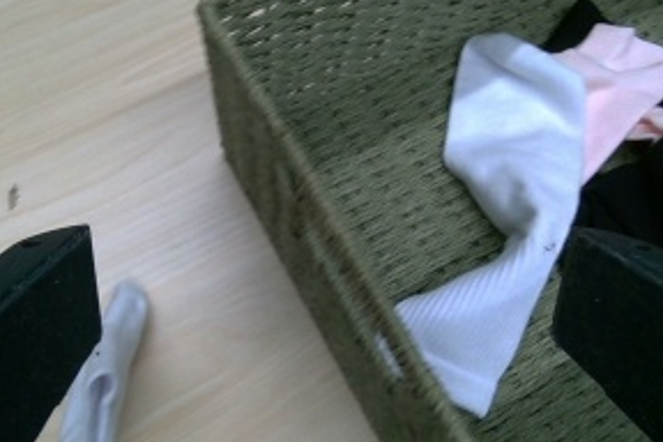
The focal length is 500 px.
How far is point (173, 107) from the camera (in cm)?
32.4
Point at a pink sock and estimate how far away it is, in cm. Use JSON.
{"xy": [631, 70], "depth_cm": 32.8}
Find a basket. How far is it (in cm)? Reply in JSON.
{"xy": [332, 42], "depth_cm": 27.2}
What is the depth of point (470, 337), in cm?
25.4
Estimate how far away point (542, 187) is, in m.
0.265
